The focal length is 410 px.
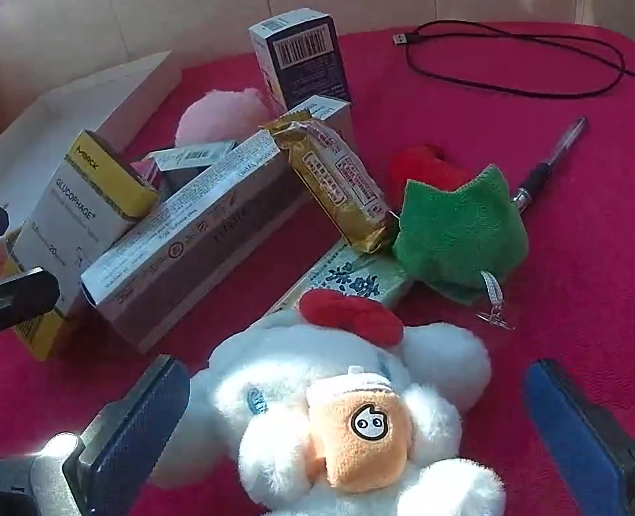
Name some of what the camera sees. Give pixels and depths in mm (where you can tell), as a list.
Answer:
- Glucophage box (65, 216): 177 mm
- strawberry plush (459, 223): 141 mm
- white plush toy (295, 380): 109 mm
- black cable (525, 78)
- pen (545, 164): 201 mm

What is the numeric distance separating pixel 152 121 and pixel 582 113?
1.282 feet

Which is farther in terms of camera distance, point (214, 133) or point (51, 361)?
point (214, 133)

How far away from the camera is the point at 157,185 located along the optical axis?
212 mm

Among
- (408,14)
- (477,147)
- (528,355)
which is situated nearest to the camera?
(528,355)

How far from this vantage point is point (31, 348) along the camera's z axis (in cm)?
17.8

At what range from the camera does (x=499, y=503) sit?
0.071 meters

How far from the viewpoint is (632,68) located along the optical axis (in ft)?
0.919

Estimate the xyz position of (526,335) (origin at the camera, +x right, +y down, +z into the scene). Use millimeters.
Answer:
(86, 33, 150)

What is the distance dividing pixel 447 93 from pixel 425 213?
19.5 centimetres

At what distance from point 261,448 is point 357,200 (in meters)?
0.117

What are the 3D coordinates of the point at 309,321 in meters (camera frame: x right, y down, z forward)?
(-0.003, 0.021, 0.133)

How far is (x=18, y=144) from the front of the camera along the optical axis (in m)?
0.431

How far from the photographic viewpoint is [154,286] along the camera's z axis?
0.176 metres

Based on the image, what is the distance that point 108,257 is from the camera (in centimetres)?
17.4

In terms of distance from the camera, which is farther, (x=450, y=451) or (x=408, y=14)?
(x=408, y=14)

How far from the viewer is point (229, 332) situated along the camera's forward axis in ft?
0.609

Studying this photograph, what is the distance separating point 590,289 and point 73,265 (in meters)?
0.248
